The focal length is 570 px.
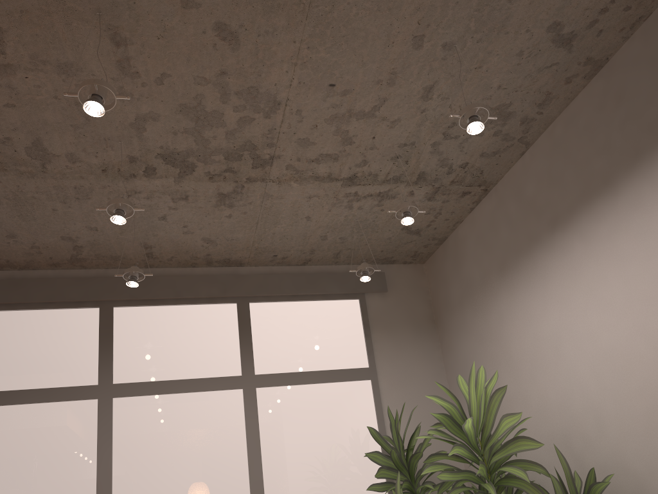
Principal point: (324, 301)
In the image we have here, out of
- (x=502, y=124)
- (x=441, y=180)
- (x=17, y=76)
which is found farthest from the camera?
(x=441, y=180)

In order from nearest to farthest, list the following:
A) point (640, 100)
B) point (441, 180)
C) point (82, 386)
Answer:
point (640, 100) → point (441, 180) → point (82, 386)

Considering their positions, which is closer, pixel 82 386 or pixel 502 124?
pixel 502 124

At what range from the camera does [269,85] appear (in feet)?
8.91

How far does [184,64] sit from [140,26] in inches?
10.1

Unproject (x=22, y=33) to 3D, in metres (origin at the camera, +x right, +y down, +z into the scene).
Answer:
(-1.21, -1.08, 2.27)

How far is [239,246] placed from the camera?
4.28 m

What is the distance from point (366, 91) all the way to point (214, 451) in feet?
8.67

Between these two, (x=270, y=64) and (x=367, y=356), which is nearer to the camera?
(x=270, y=64)

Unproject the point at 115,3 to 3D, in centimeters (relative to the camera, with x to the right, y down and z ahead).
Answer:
(-81, -115, 219)

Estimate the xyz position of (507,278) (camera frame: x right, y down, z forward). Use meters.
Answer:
(1.21, -0.16, 3.77)

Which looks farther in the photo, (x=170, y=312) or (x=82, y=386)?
(x=170, y=312)

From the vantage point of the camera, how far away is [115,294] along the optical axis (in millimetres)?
4263

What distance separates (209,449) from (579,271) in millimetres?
2706

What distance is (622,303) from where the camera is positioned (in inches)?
110

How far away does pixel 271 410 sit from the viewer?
4.25 m

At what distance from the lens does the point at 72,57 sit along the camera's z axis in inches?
95.1

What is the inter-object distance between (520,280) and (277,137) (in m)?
1.77

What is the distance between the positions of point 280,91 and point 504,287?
1996mm

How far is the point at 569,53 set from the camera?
9.03 feet

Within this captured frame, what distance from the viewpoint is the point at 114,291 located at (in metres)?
4.27

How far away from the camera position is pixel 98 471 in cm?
384

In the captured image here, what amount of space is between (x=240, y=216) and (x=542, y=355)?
214 cm
